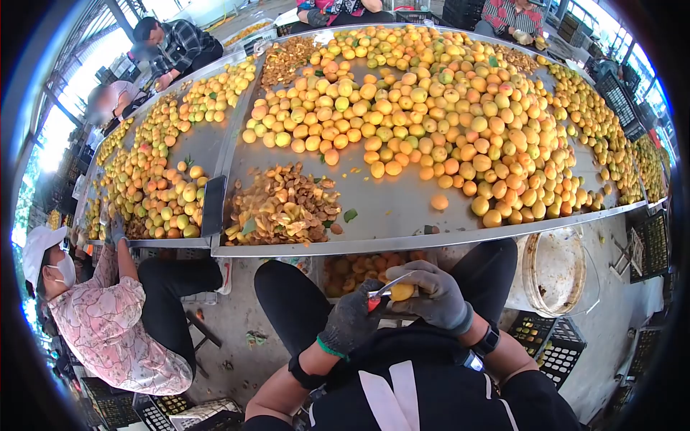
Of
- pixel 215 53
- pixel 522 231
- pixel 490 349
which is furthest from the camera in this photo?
pixel 215 53

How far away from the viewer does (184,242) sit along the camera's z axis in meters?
0.484

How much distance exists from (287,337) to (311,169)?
425 mm

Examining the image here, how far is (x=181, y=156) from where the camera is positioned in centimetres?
64.0

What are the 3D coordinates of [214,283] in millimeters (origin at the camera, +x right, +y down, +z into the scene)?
(-556, 280, 762)

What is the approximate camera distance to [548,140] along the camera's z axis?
41.4 centimetres

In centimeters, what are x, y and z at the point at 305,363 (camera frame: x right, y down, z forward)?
(-6.7, 22.6, 27.8)

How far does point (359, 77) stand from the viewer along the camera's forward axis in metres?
0.754

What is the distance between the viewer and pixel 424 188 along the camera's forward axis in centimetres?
54.9

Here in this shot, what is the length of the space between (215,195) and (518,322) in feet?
4.182

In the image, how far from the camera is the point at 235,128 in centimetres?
57.7

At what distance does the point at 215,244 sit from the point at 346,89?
544 millimetres

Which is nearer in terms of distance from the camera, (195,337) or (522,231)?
(522,231)

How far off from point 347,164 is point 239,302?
765 mm

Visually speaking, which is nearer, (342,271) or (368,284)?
(368,284)

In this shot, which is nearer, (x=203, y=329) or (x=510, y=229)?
(x=510, y=229)

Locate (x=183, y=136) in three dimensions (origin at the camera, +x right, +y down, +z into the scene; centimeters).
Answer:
(-68.0, -32.4, 67.8)

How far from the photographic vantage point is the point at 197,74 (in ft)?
2.834

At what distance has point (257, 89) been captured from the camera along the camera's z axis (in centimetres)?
68.9

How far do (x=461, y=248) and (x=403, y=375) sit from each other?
0.745 m

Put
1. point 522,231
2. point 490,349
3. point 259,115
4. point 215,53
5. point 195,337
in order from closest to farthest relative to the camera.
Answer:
point 490,349 → point 522,231 → point 259,115 → point 195,337 → point 215,53

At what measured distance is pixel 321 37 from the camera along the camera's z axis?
2.633 ft

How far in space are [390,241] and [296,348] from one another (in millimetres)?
310
